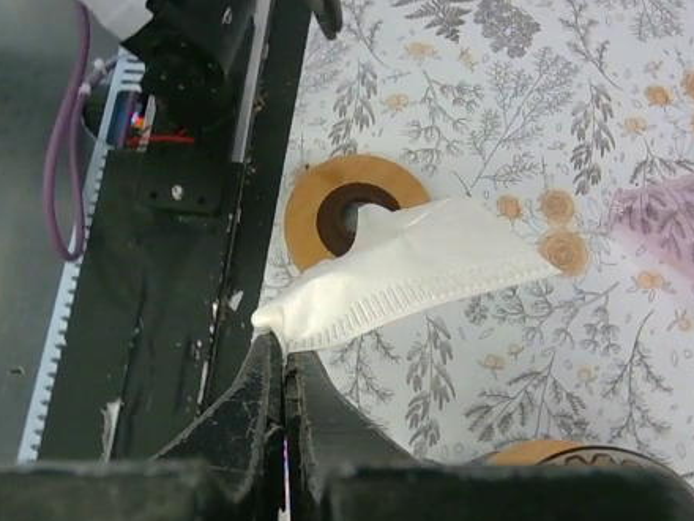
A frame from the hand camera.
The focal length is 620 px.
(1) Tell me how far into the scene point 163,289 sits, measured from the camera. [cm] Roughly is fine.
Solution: Around 47 centimeters.
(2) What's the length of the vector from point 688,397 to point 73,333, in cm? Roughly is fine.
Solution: Around 46 centimeters.
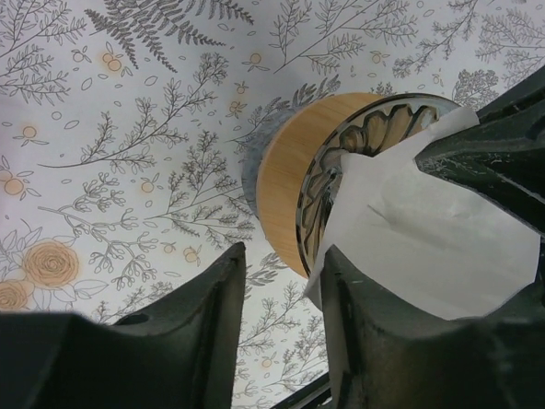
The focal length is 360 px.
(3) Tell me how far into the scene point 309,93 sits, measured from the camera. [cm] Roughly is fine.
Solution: Around 31 centimeters.
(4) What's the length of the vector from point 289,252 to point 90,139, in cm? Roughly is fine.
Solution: Around 18 centimeters.
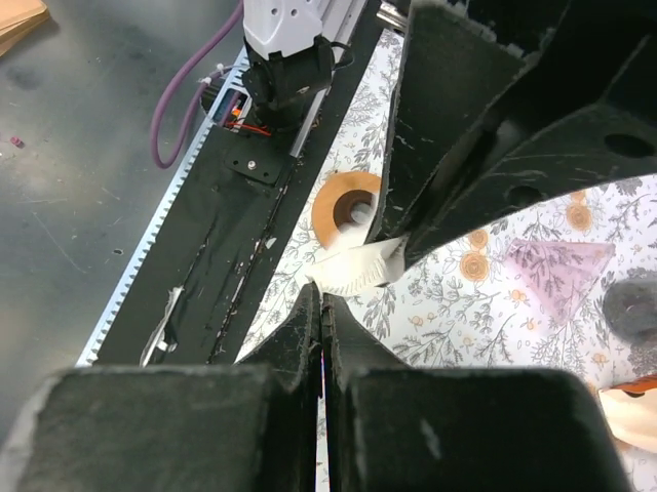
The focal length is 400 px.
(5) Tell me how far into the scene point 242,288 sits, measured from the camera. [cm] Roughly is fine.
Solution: Around 47 centimeters.
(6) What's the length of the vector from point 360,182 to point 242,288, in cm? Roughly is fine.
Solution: Around 20 centimeters.
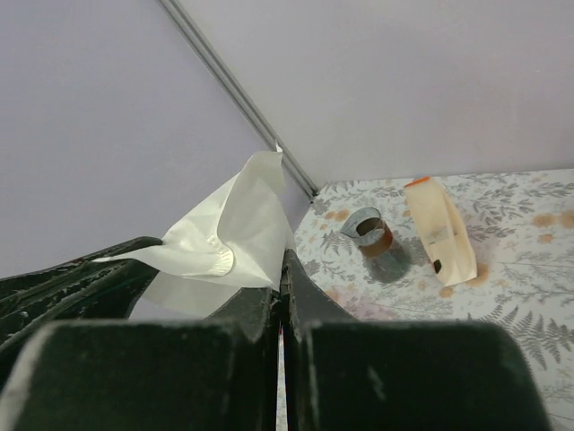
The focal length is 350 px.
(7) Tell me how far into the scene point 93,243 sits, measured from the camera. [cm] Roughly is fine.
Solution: Around 69 centimeters.
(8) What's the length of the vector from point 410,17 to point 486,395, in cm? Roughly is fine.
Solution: Around 65 centimeters.
